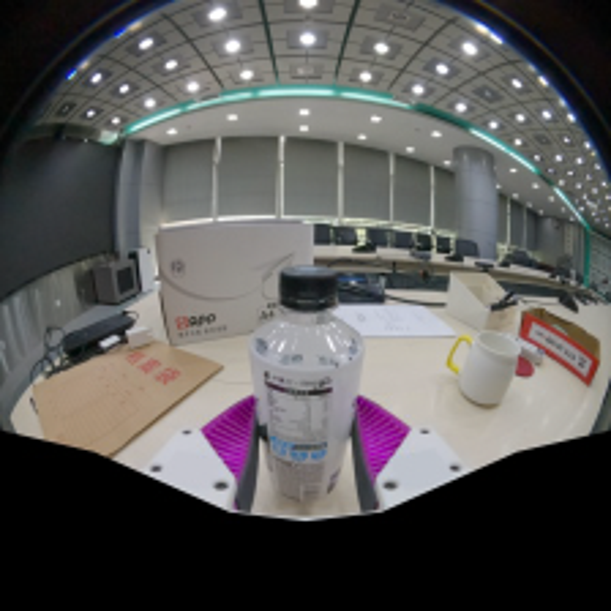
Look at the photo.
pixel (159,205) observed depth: 4.0 m.
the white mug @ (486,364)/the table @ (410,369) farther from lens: The table.
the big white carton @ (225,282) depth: 0.4 m.
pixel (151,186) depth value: 3.5 m.
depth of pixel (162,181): 3.9 m.
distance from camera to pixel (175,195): 4.2 m.
